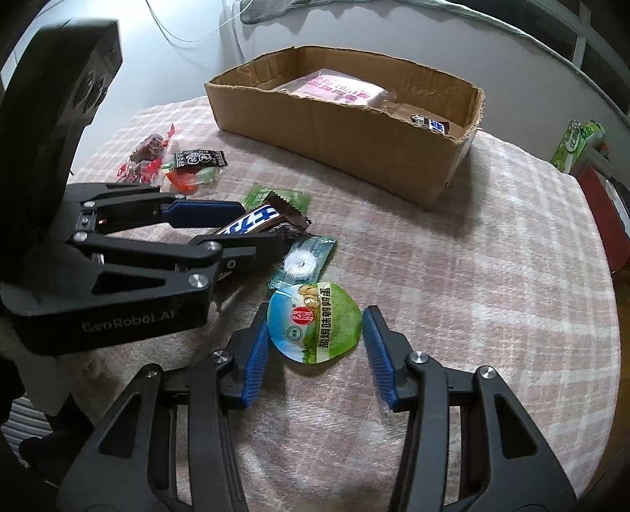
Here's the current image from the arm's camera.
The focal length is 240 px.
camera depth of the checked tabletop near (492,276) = 13 centimetres.
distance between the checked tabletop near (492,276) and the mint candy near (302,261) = 13 centimetres.
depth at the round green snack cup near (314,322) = 11 centimetres.
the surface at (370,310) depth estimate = 11 centimetres.
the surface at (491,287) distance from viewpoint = 13 centimetres.
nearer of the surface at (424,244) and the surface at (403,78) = The surface at (424,244).
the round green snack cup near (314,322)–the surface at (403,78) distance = 28 centimetres.
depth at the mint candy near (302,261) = 14 centimetres.
